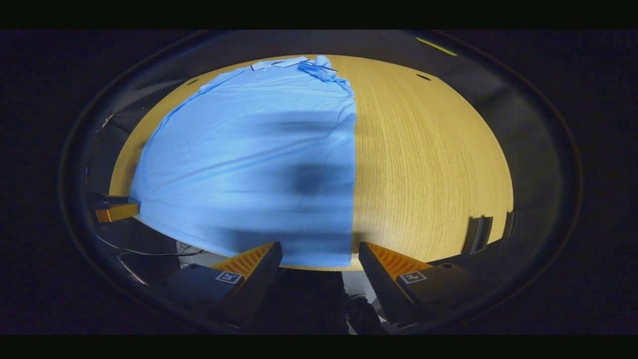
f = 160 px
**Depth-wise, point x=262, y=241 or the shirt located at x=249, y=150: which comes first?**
point x=262, y=241

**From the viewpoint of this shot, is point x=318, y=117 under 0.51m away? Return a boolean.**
true

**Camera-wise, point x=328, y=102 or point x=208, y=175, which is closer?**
point x=208, y=175

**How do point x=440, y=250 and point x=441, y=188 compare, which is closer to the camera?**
point x=440, y=250

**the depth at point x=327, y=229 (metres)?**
approx. 0.174m

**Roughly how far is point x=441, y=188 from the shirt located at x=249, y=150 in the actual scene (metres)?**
approx. 0.291m

